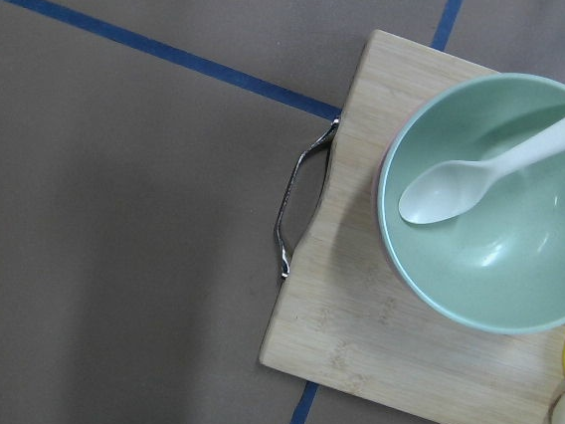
<question>Compared with the spot at pixel 550,282, is the wooden board near 354,336 closer to the camera? Reply YES or NO.</question>
<answer>NO</answer>
<question>Estimate the distance from the camera to the spot at pixel 342,26. No need to be exact. Say it as you would aloud.</question>
<answer>thirty-one centimetres</answer>
<question>Could you estimate how far the spot at pixel 459,157 is from the camera? No need to be exact. Say it as you would aloud.</question>
<answer>twenty-nine centimetres</answer>
<question>Estimate the true distance between the wooden board near 354,336 and the spot at pixel 459,157. No need to be exact. Say it as you would aloud.</question>
<answer>fourteen centimetres</answer>
<question>Tell me the distance from the viewpoint to the spot at pixel 194,198. No need to be exact. Say it as you would aloud.</question>
<answer>thirty-two centimetres</answer>
<question>Between the spot at pixel 342,26 and the spot at pixel 550,282, how far is it? No need to be exact. Say it as you would aloud.</question>
<answer>twenty-one centimetres</answer>
<question>How far off is the spot at pixel 519,387 from whoever took this picture? No need to be exact. Say it as you would aloud.</question>
<answer>thirty-two centimetres</answer>
